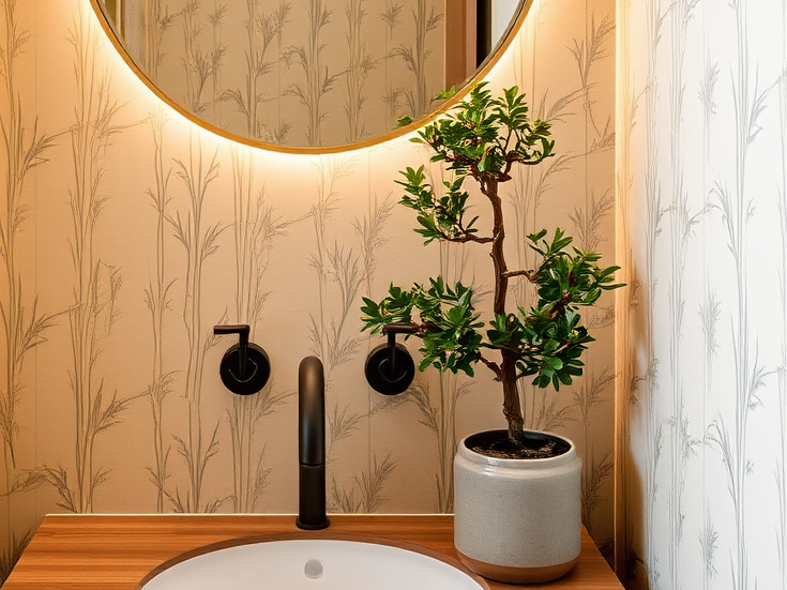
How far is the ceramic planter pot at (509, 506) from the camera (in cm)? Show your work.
Edge pixels: (525, 431), (524, 583)
Physical span ≈ 18.3 cm
Span in pixels = √((525 − 524)² + (583 − 431)²) = 152 px
Focal length ≈ 1140 px
Depth = focal length × physical span ÷ span in pixels = 1140 × 18.3 ÷ 152 = 137.2 cm
